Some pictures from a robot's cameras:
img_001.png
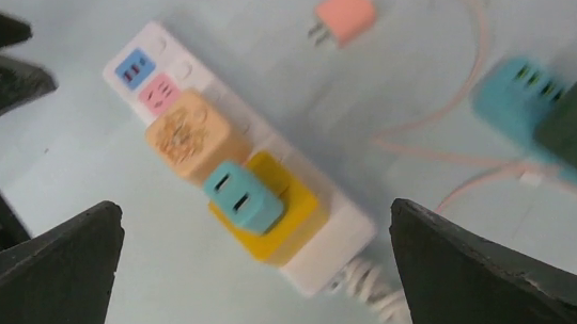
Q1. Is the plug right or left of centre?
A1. left

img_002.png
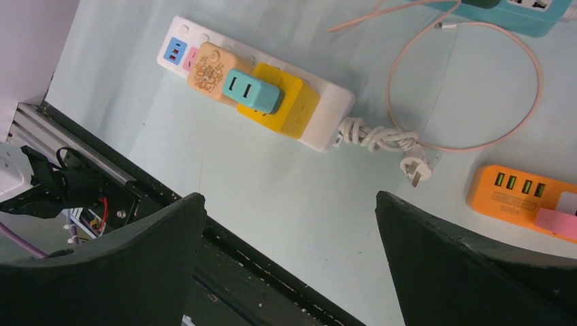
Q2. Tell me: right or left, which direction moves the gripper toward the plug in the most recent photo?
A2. right

